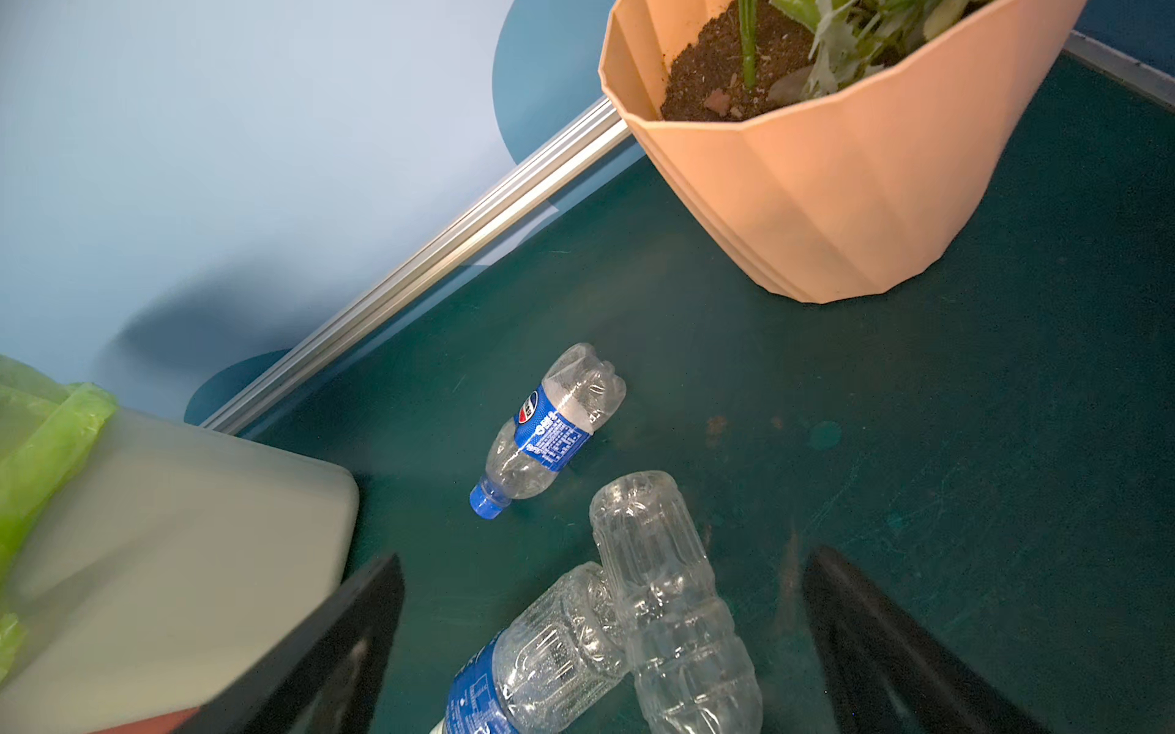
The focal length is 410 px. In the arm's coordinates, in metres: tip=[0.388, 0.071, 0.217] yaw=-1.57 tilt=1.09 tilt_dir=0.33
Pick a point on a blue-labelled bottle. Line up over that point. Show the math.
Blue-labelled bottle: at (577, 399)
Where the gripper would land: (769, 582)
Offset right in the image ≈ -0.105 m
Offset up in the image ≈ 0.115 m
Image right, in the arm's axes = (cos(yaw), sin(yaw)) = (cos(-1.57), sin(-1.57)) = (0.001, -1.000)
Image up, in the arm's axes = (-sin(yaw), cos(yaw)) = (1.000, 0.001)
Move = offset right × image right + offset up × image up = -0.105 × (0.001, -1.000) + 0.115 × (1.000, 0.001) = (0.115, 0.105) m
Target = tip + move = (0.388, 0.071) + (0.115, 0.105) = (0.503, 0.176) m
Distance to move = √(0.115² + 0.105²) = 0.156 m
Already lined up (within 0.02 m)? 0.156 ≥ 0.02, so no
